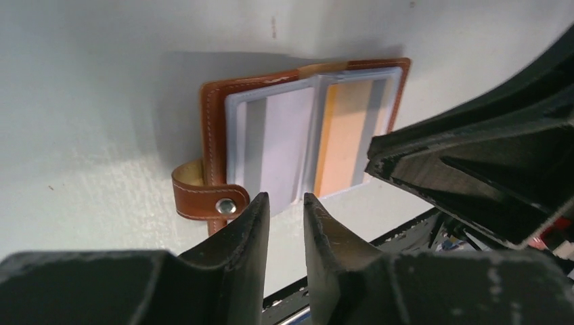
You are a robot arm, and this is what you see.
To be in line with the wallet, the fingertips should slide 0.004 m to the right.
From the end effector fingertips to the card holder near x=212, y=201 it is 0.037 m.
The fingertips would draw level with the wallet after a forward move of 0.046 m.
